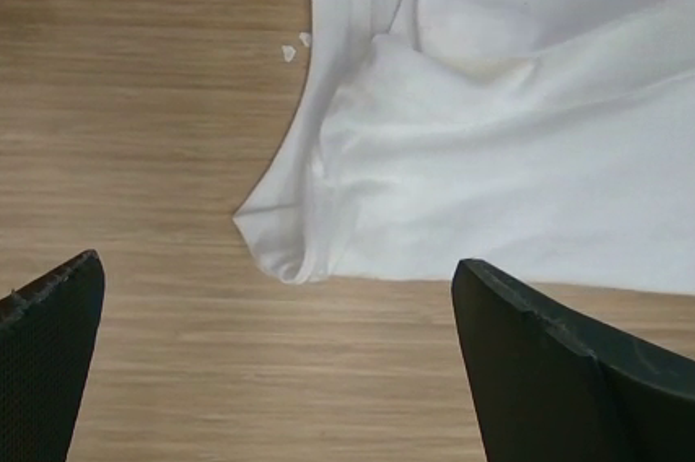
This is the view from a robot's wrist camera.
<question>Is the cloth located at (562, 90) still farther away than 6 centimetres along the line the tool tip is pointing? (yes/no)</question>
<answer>Yes</answer>
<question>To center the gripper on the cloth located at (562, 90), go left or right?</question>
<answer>right</answer>
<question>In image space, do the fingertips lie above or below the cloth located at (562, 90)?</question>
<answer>Below</answer>
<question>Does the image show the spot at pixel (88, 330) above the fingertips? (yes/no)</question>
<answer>No</answer>
